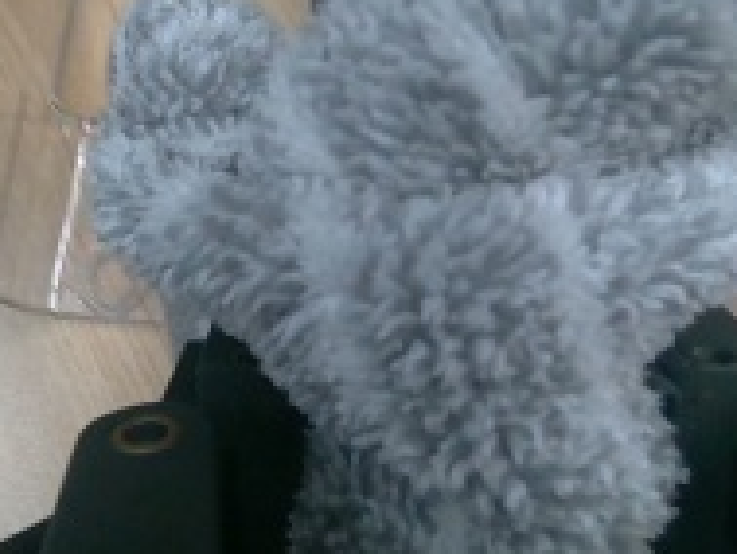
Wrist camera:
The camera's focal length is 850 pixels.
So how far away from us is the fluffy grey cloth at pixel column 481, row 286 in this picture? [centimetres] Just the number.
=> 7.1
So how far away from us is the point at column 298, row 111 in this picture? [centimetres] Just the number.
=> 7.8
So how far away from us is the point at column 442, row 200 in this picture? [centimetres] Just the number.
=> 7.3
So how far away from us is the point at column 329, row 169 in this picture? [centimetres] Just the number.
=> 7.6
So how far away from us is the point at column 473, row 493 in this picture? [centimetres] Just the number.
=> 7.2
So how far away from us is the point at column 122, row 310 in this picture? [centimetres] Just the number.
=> 18.5
